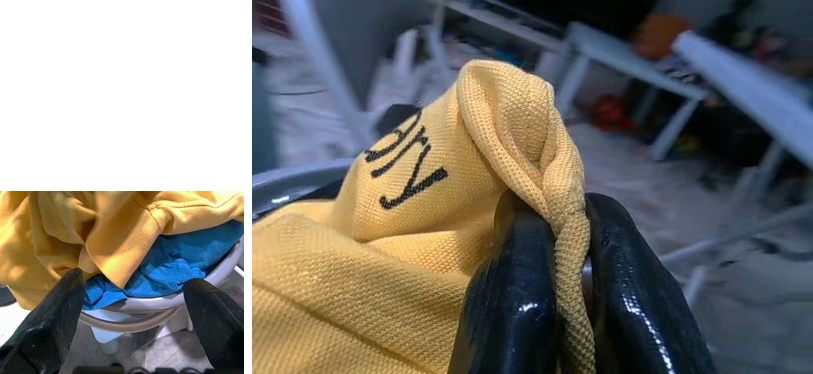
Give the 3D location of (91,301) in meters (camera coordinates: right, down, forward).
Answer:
(-0.031, 0.023, 0.150)

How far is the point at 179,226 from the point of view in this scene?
128 mm

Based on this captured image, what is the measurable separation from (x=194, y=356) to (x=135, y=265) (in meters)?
0.720

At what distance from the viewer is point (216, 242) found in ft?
0.517

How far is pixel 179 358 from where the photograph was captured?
673mm

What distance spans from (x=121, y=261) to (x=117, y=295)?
35mm

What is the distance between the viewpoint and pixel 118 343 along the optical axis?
679mm

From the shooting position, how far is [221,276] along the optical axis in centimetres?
16.6

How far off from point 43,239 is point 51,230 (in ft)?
0.052

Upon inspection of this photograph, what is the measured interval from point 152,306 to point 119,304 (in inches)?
1.32

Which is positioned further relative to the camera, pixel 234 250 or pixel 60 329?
pixel 234 250

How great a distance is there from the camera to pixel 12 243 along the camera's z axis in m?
0.139

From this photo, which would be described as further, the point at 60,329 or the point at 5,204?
the point at 5,204

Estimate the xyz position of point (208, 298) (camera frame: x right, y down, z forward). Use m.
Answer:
(0.042, 0.009, 0.074)

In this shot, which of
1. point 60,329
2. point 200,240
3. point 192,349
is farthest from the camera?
point 192,349

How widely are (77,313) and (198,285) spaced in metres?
0.071

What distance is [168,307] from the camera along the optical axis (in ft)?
0.502

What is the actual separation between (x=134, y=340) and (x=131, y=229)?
67.3 cm

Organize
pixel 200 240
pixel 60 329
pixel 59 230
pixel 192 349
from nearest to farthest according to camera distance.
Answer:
1. pixel 60 329
2. pixel 59 230
3. pixel 200 240
4. pixel 192 349

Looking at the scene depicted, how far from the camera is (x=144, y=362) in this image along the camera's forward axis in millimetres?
670

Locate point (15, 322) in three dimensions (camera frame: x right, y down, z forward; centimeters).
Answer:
(-54.2, 21.8, 75.8)

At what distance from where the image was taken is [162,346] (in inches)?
27.41
